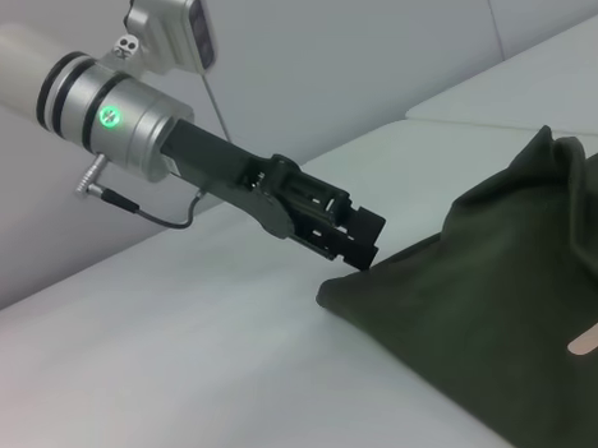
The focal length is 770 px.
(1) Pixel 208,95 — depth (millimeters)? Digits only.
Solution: 848
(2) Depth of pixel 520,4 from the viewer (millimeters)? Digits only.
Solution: 1003
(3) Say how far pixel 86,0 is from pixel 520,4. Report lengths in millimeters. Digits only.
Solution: 555
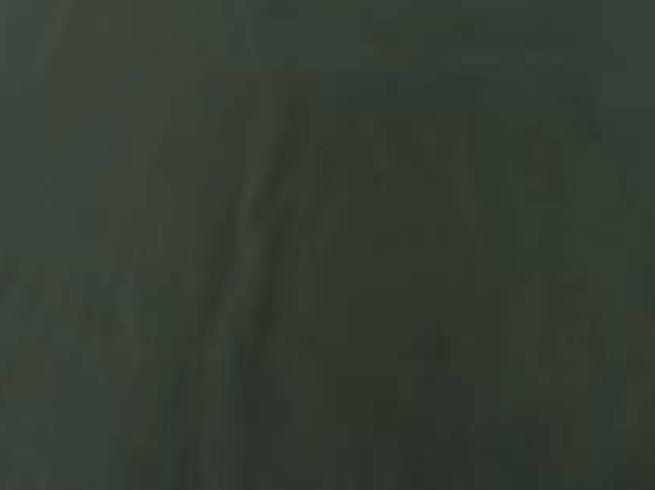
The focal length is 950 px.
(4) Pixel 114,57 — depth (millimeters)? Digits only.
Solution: 465
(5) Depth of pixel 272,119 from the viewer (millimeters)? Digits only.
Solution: 406
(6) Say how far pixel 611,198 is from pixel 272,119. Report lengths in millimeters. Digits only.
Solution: 147
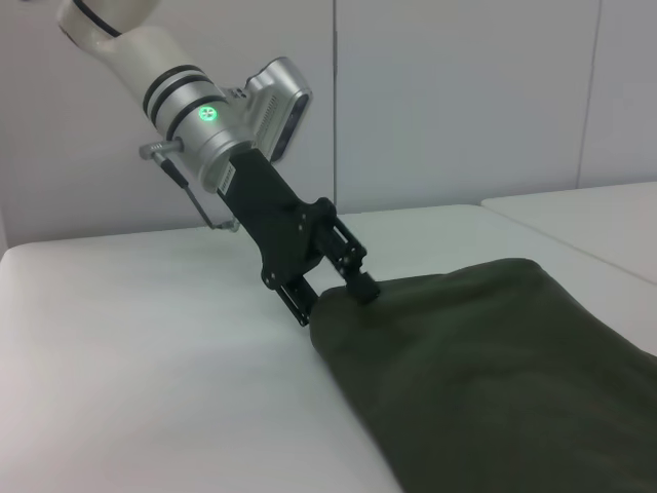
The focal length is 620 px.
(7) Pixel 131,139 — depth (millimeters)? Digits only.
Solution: 734
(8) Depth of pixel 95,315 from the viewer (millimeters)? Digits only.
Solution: 521
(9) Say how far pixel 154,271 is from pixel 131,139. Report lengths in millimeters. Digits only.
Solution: 197
